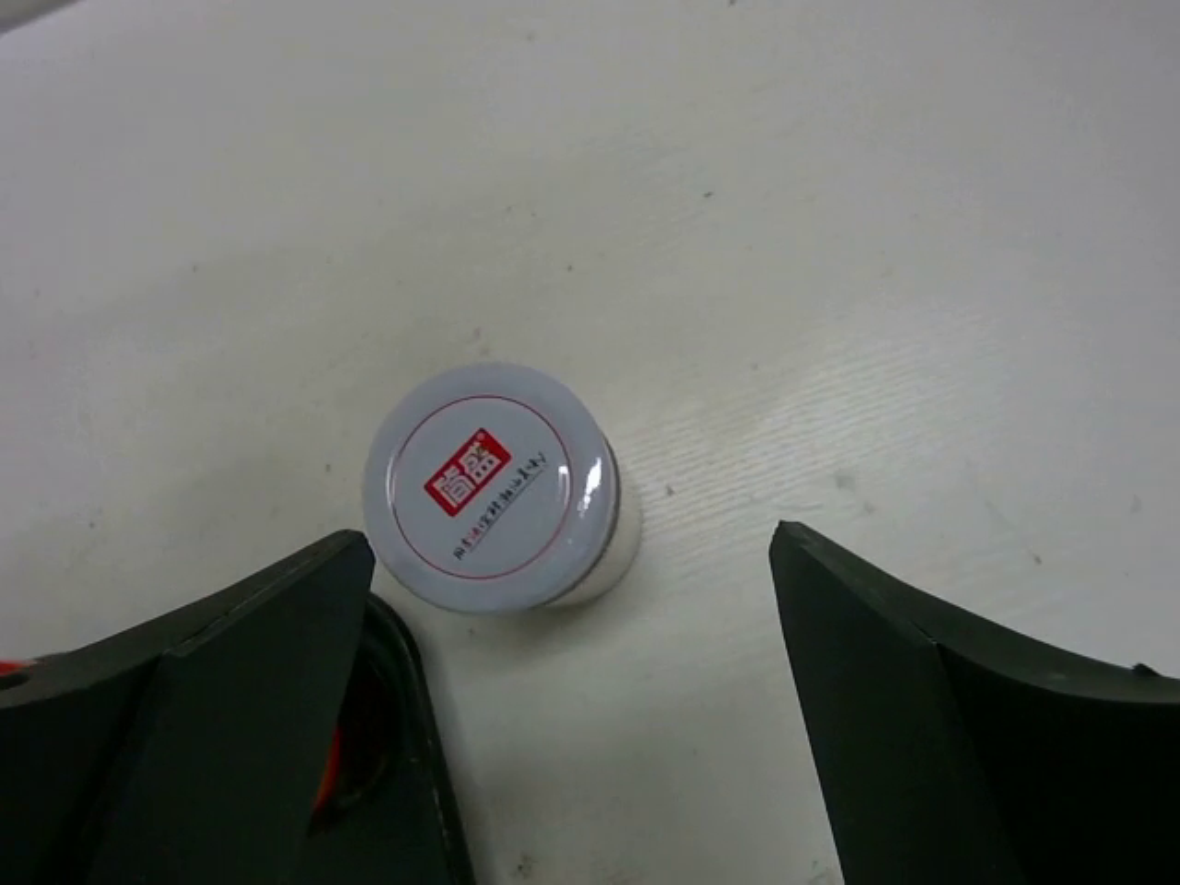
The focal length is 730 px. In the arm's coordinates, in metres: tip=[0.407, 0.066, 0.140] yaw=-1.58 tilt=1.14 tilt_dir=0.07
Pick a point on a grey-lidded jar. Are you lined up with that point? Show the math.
Grey-lidded jar: pixel (502, 507)
Spot straight below the gripper: (587, 554)
Gap right in the picture ≈ -0.020 m
Gap up in the picture ≈ 0.011 m
Picture right, in the arm's axes = (cos(yaw), sin(yaw)) = (cos(-1.58), sin(-1.58)) = (-0.009, -1.000)
Picture up, in the arm's axes = (-sin(yaw), cos(yaw)) = (1.000, -0.009)
Move = gap right × picture right + gap up × picture up = -0.020 × (-0.009, -1.000) + 0.011 × (1.000, -0.009) = (0.011, 0.020) m
Target = tip + move = (0.407, 0.066) + (0.011, 0.020) = (0.418, 0.086) m
Length of the move = √(0.011² + 0.020²) = 0.023 m
Lined up (within 0.02 m)? 0.023 ≥ 0.02, so no
